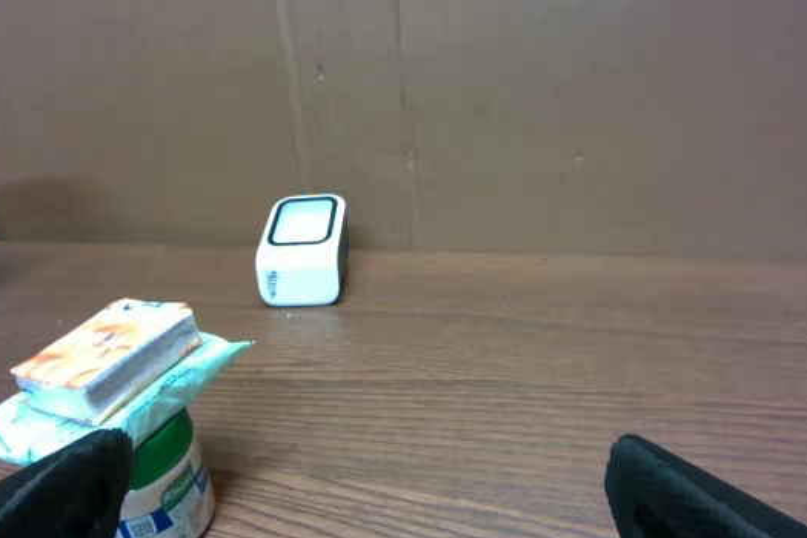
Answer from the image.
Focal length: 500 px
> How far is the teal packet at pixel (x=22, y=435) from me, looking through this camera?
0.230 m.
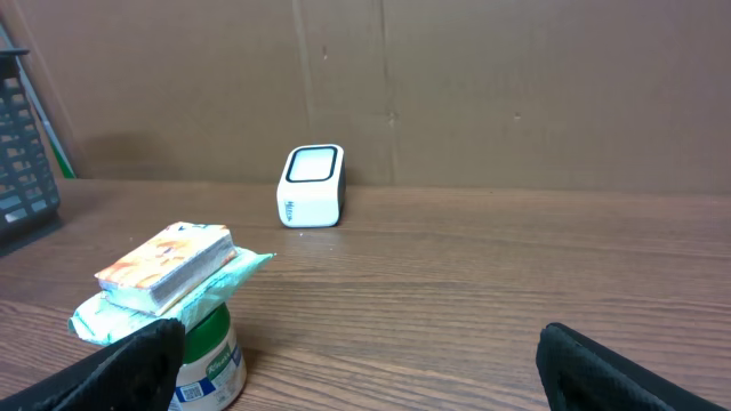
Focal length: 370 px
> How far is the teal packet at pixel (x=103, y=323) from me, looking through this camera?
0.231 m.
